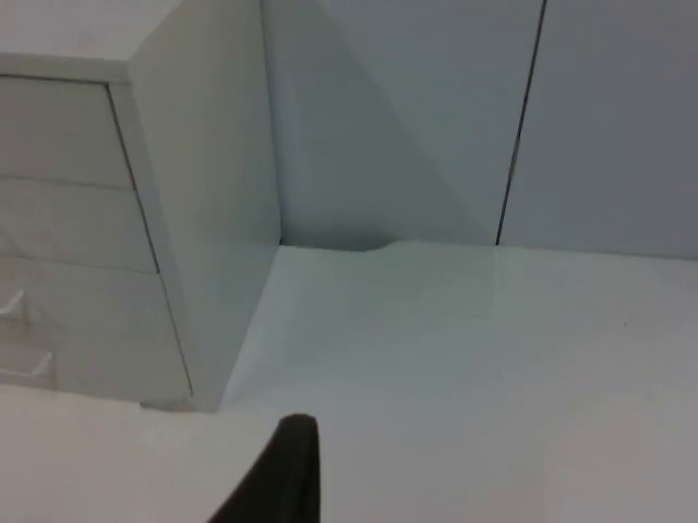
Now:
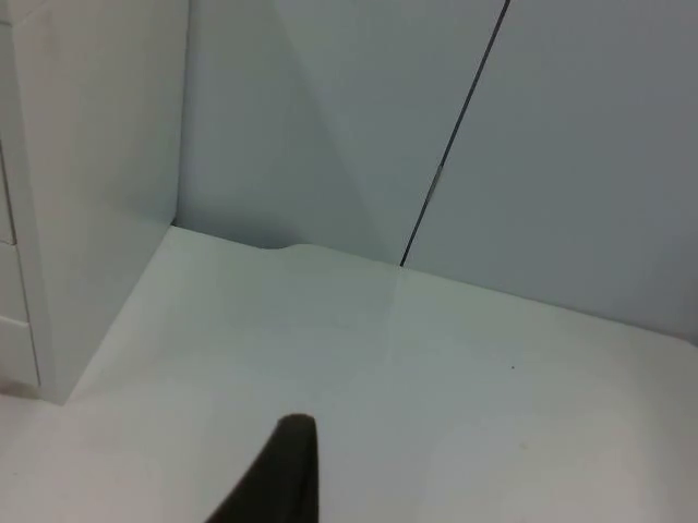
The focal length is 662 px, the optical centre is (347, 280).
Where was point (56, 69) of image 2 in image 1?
[168, 118]
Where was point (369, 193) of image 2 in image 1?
[452, 180]
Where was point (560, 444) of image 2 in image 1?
[687, 387]
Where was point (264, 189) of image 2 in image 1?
[355, 196]
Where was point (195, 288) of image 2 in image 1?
[309, 296]
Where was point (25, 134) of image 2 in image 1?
[154, 176]
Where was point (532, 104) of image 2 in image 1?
[596, 62]
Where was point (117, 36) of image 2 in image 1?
[209, 83]
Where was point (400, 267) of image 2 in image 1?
[496, 246]
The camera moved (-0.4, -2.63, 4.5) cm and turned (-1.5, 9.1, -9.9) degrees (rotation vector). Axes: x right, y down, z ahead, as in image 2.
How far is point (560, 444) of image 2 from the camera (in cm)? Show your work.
Match in image 1: (687, 387)
Lens distortion: small
Without the rotation = (687, 387) rotated by (1.5, -9.1, 9.9) degrees = (543, 408)
Shift in y = 408 - 444 = -36 px
Pixels from centre = 408 - 280 = 128 px
Depth = (focal length * move down - pixels from centre * move ahead) / shift = (662 * (-2.63) - 128 * 4.5) / (-36) = (-1741.06 - 576) / (-36) = -2317.06 / (-36) = 64.4 cm
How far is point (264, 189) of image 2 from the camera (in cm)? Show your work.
Match in image 1: (355, 196)
Lens distortion: small
Without the rotation = (355, 196) rotated by (1.5, -9.1, 9.9) degrees = (266, 171)
Shift in y = 171 - 189 = -18 px
Pixels from centre = 171 - 280 = -109 px
Depth = (focal length * move down - pixels from centre * move ahead) / shift = (662 * (-2.63) - (-109) * 4.5) / (-18) = (-1741.06 - (-490.5)) / (-18) = -1250.56 / (-18) = 69.5 cm
